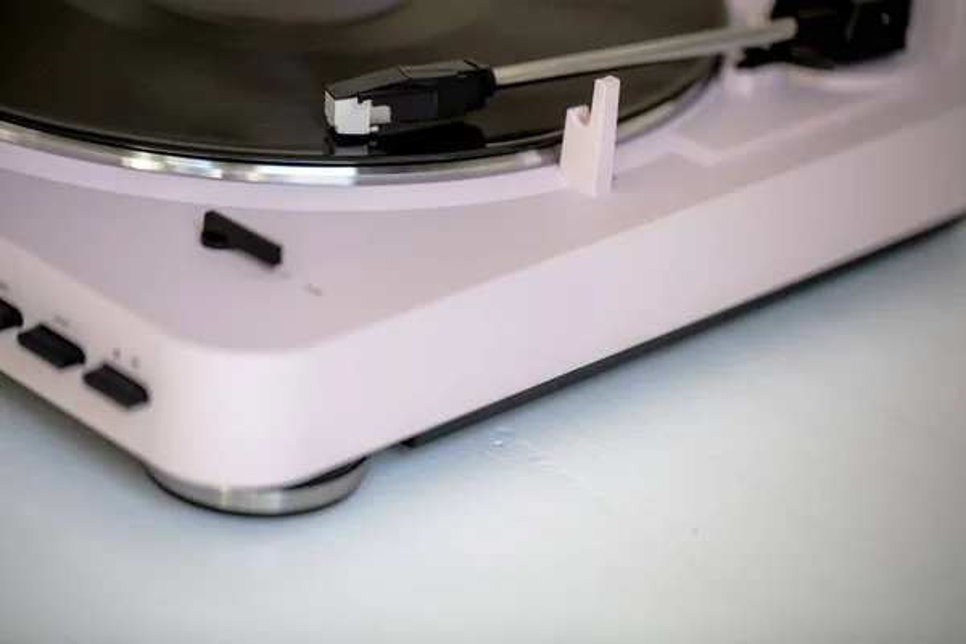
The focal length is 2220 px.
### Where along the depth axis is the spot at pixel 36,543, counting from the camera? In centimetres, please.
54.6

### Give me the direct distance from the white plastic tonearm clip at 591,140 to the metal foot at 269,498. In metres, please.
0.127

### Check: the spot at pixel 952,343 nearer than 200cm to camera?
yes

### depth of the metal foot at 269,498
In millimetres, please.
555

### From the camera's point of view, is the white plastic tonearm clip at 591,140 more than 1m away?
no

